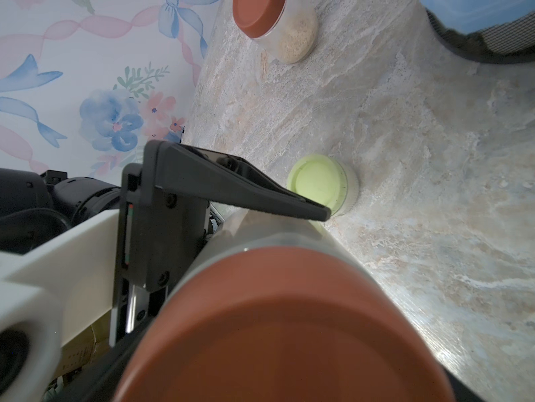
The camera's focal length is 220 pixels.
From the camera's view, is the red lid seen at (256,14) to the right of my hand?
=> No
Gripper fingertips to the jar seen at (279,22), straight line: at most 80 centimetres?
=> Yes
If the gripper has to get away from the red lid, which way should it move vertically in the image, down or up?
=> Down
